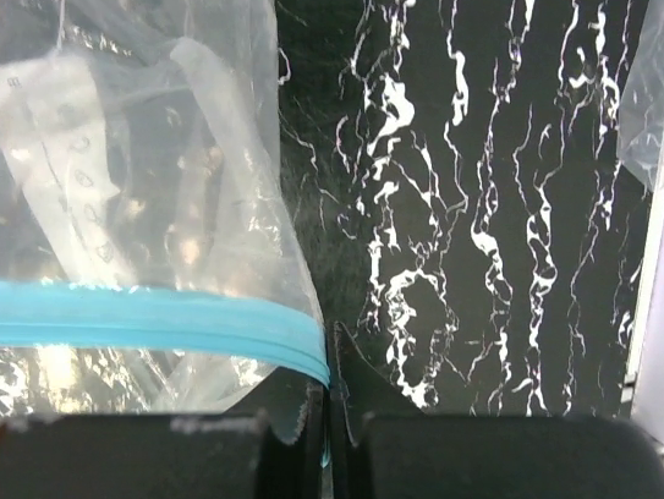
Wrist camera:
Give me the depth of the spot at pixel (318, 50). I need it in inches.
13.5 inches
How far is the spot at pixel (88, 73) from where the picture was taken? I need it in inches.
11.0 inches
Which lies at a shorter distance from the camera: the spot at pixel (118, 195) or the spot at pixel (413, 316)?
the spot at pixel (118, 195)
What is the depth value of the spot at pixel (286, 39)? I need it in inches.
13.2 inches
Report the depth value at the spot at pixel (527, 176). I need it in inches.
16.1 inches
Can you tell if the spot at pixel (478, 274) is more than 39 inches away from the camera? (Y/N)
N
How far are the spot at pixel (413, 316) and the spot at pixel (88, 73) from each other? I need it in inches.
11.7 inches
